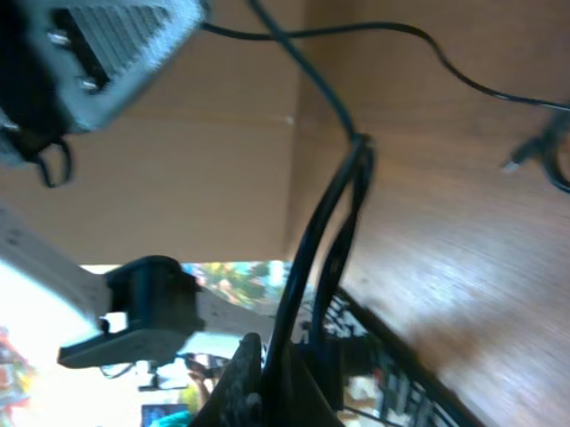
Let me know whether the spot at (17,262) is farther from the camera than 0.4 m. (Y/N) N
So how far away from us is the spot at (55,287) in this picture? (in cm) 31.2
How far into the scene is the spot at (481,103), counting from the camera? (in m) 0.436
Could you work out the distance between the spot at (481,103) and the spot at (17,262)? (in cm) 47.8
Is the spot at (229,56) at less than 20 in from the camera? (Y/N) N
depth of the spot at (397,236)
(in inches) 23.3
